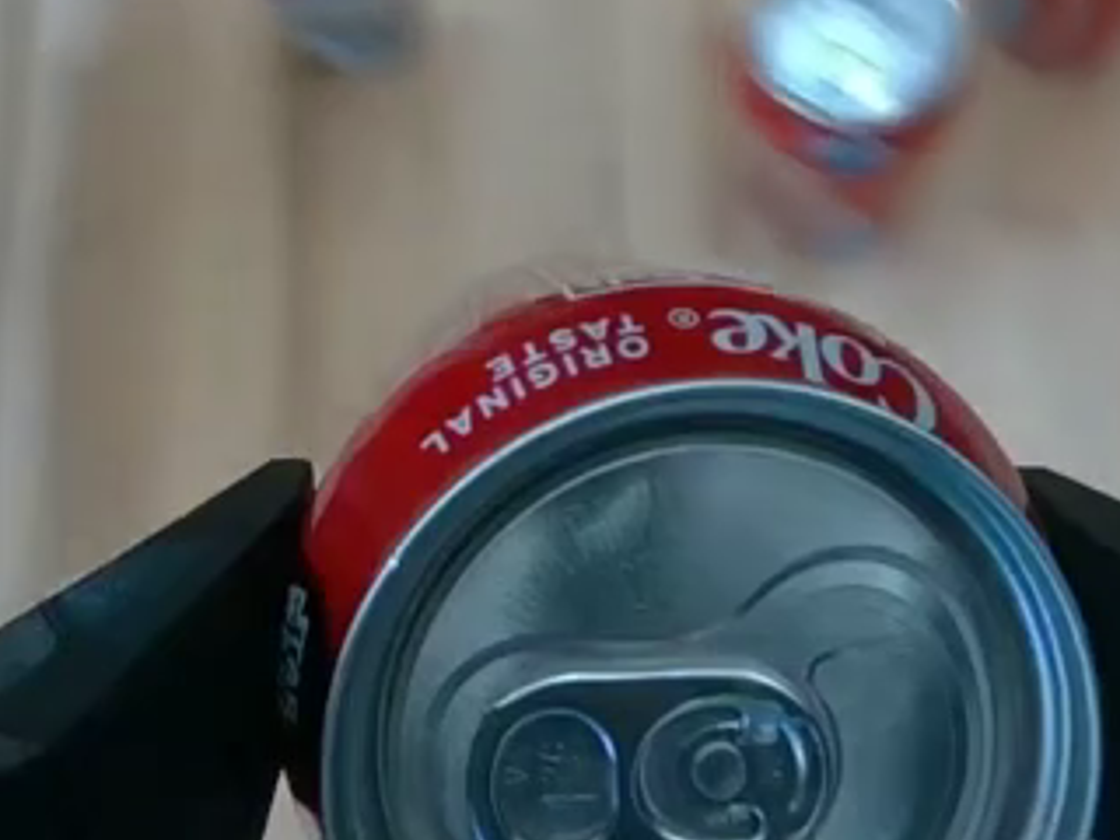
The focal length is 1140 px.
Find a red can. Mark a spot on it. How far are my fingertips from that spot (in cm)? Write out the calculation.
Where the fingertips would meet: at (664, 516), depth ≈ 11.0 cm
Red can: at (855, 26), depth ≈ 29.8 cm
Ahead = object depth − fingertip depth = 29.8 − 11.0 = 18.8 cm
Right of the fingertips ≈ 6.8 cm
Down from the fingertips ≈ -9.6 cm
Total distance = √(ahead² + right² + down²) = √(18.8² + 6.8² + (-9.6)²) = 22.2 cm
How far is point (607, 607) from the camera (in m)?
0.076
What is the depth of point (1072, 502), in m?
0.095
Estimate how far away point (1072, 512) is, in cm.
9.4
